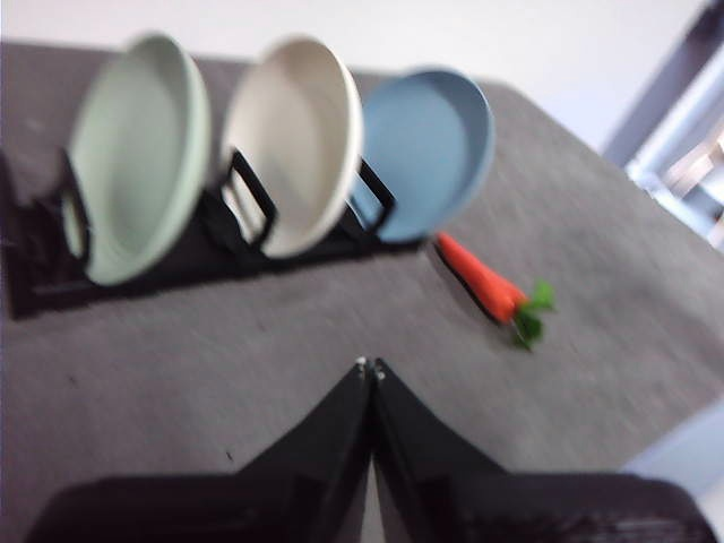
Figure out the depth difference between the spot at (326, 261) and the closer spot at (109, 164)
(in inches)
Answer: Close to 3.1in.
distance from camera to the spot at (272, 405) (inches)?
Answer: The camera is 15.7in from the spot at (272, 405).
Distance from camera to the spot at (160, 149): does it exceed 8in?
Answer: Yes.
